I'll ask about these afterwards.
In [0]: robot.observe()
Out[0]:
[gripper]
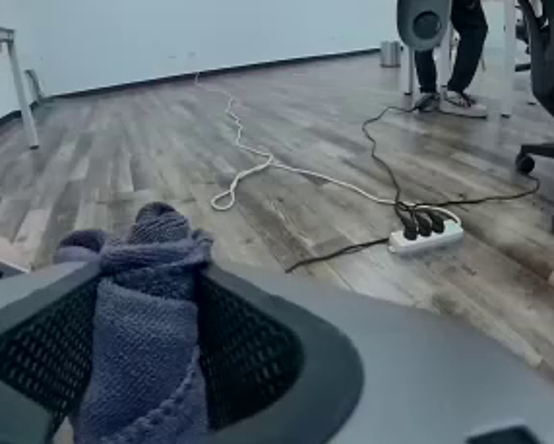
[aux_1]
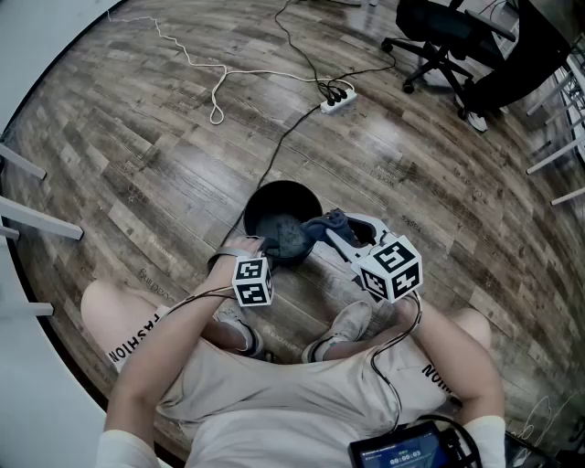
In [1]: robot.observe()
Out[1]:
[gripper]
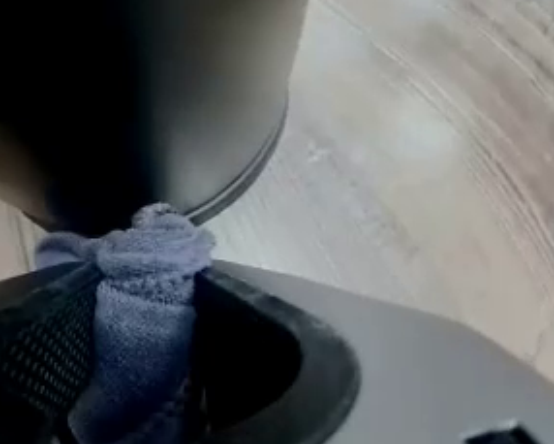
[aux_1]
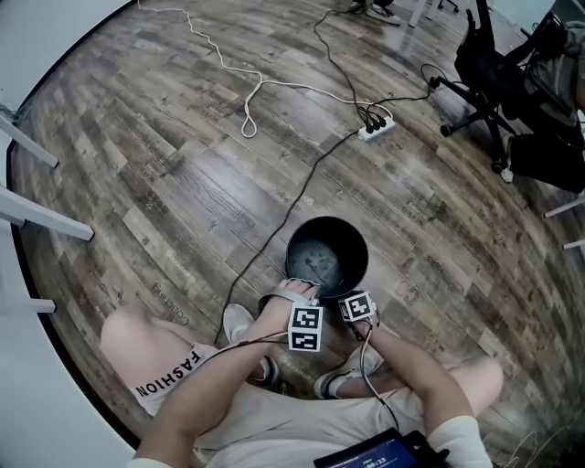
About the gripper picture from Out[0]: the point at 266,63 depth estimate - 11.6 ft
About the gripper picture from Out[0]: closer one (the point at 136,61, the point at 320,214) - the point at 320,214
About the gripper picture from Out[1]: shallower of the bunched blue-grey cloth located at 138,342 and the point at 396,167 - the bunched blue-grey cloth located at 138,342
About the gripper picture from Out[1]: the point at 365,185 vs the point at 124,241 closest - the point at 124,241
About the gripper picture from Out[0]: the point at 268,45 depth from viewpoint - 11.2 ft
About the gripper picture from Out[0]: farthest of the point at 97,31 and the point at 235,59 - the point at 235,59
